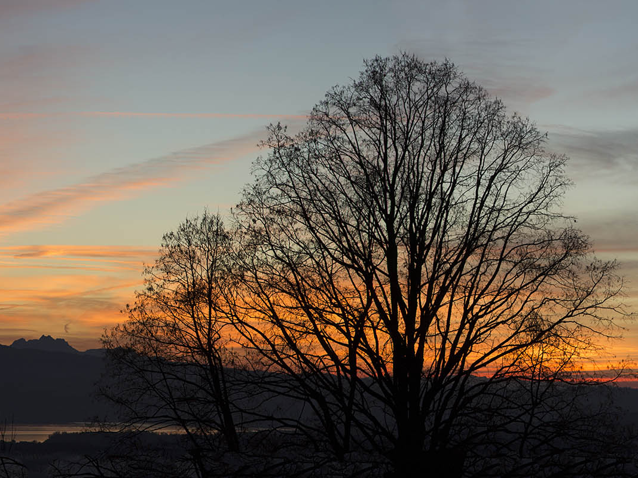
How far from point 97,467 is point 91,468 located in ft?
1.68

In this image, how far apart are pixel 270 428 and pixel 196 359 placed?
1539cm

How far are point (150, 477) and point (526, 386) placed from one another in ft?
37.8

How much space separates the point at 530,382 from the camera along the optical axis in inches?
951

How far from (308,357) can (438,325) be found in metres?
4.20

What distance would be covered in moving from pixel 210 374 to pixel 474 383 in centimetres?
1506

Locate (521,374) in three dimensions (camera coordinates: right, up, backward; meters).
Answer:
(6.04, -4.07, -24.20)

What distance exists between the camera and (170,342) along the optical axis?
130ft

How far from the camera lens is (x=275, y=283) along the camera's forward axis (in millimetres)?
25615

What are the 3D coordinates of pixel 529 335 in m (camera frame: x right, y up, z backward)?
(6.45, -2.98, -24.93)

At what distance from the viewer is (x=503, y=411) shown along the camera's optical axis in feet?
79.9

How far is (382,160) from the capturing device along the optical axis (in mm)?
26712

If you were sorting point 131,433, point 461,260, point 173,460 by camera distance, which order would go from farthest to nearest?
point 131,433 → point 461,260 → point 173,460

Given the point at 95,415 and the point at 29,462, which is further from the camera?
the point at 29,462

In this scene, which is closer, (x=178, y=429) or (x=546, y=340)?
(x=546, y=340)

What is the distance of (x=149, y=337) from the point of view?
40.4 meters

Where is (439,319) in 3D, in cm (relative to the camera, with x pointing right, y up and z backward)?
(382, -258, -2547)

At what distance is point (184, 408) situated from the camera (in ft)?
127

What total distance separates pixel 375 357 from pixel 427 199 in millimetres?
5484

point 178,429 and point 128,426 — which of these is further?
point 178,429

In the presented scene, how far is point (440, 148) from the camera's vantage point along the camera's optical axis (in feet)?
87.1

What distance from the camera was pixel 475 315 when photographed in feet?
84.1

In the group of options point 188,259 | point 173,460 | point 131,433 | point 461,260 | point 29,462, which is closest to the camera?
point 173,460
